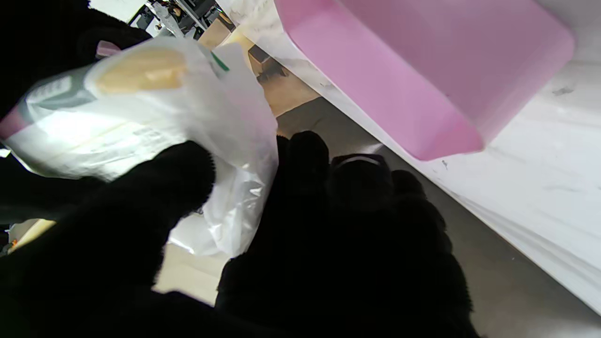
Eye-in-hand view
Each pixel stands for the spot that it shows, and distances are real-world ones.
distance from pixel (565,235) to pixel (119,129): 14.1 inches
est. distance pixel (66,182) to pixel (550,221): 14.4 inches
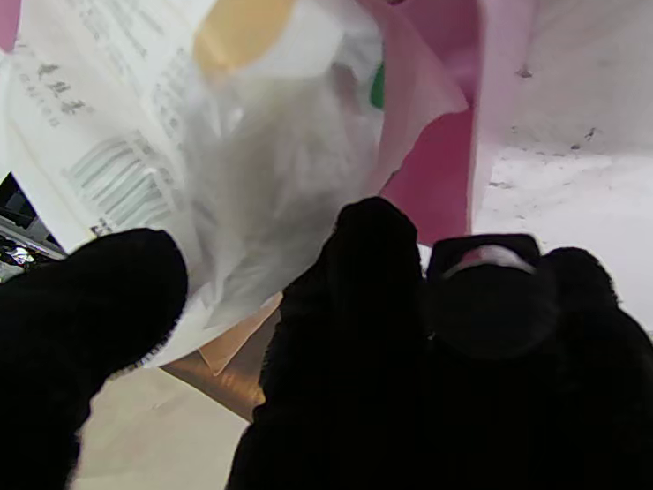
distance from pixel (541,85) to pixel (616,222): 3.5 inches
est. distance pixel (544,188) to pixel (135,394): 23.6 inches
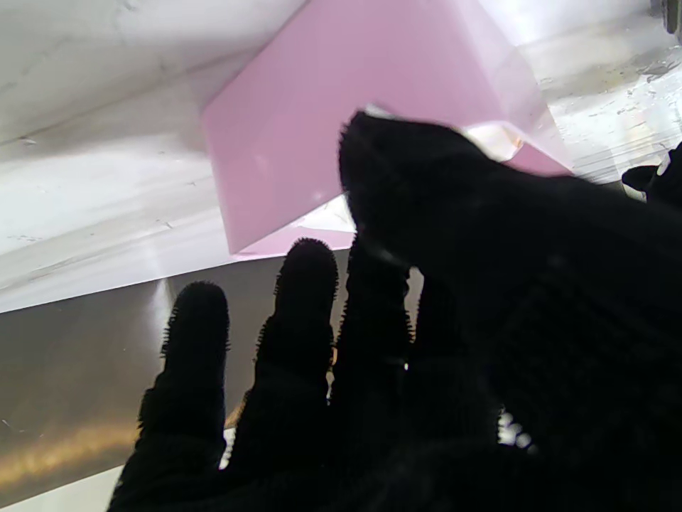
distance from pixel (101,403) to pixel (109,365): 1.5 inches
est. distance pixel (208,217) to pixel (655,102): 14.9 inches
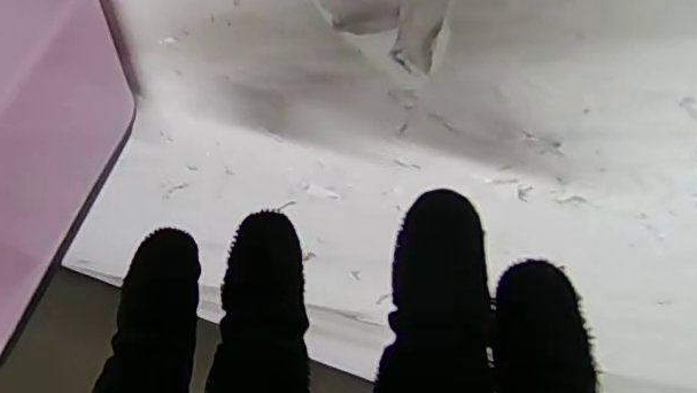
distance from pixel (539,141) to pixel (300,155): 3.1 inches
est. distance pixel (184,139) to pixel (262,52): 2.8 inches
